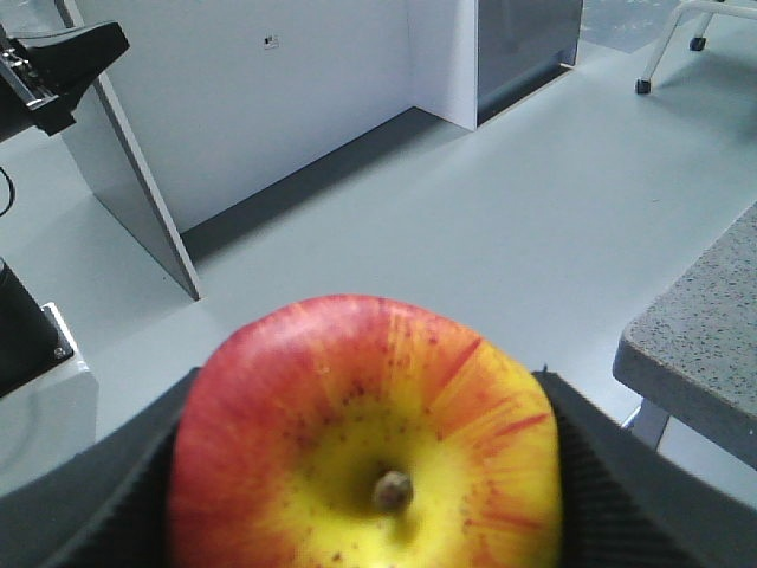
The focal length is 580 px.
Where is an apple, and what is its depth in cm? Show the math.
Pixel: (358, 431)
Edges: (178, 431), (556, 431)
Span in the image = 556 - 178 = 378 px
Actual span ~ 5.8 cm
Distance = focal length * actual span / span in the image = 580 * 5.8 / 378 = 8.9 cm
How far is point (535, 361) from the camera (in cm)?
138.3
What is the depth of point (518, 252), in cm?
166.1
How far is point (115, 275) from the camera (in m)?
1.777
